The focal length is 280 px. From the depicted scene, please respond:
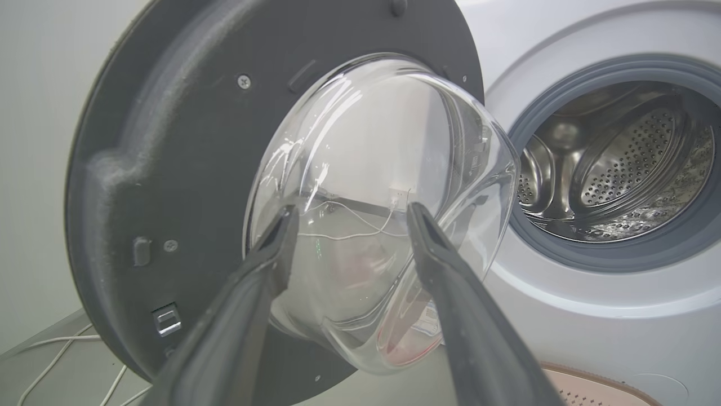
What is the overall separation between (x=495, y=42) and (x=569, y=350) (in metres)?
0.582

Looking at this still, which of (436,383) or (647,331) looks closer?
(647,331)

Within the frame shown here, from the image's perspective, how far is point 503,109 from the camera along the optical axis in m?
0.447

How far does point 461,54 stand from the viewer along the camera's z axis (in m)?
0.309

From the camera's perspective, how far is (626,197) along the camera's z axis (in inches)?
27.23

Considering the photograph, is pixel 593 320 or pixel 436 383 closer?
pixel 593 320

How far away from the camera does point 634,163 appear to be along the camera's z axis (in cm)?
67.6

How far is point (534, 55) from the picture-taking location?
40.3cm

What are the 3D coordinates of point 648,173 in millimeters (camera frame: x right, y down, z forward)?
(740, -56, 667)

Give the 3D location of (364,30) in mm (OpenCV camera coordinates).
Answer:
(5, -123, 205)

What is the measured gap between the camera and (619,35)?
0.349 m

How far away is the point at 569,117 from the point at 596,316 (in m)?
0.488

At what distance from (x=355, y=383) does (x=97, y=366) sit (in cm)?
59.0

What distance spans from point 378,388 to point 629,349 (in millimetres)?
487

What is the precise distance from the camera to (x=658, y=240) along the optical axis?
43.1 cm

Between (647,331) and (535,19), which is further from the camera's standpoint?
(647,331)

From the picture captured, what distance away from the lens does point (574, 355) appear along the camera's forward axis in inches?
20.49
